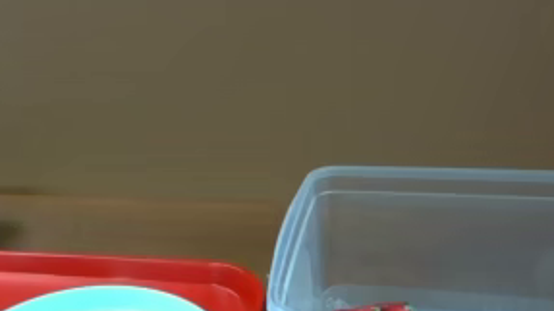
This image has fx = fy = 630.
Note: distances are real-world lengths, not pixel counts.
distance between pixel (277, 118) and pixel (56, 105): 230 millimetres
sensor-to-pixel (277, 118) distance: 608 millimetres
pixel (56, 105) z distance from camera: 637 millimetres
